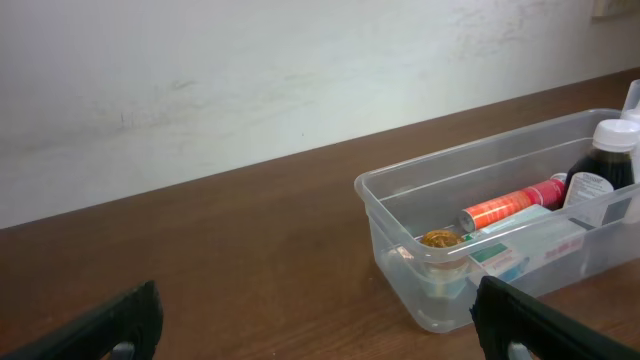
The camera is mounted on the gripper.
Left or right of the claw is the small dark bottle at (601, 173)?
right

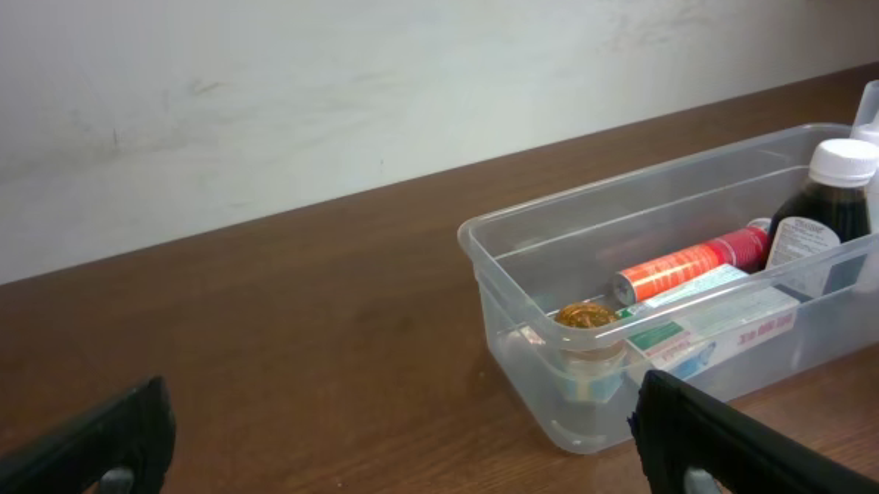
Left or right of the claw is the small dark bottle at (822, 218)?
right

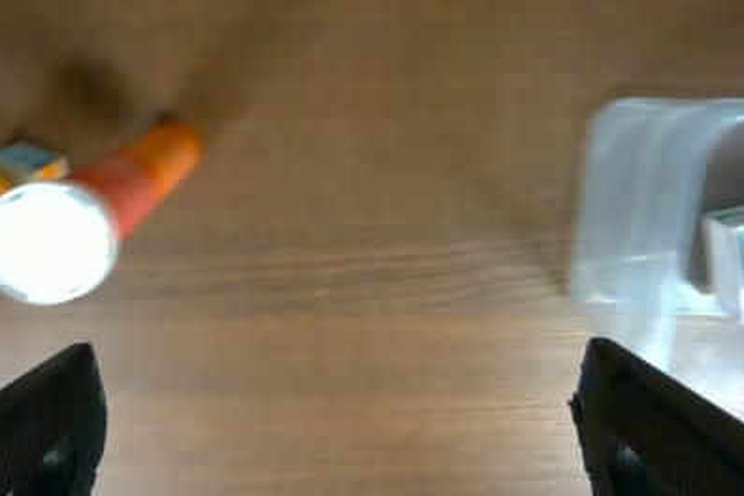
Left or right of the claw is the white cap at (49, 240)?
left

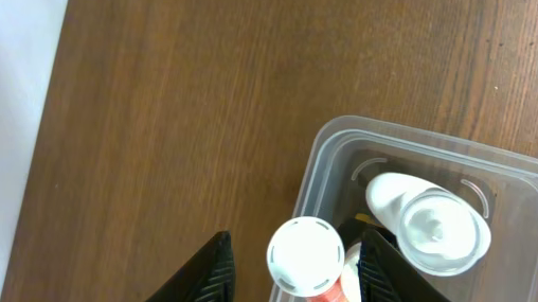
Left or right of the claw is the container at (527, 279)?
right

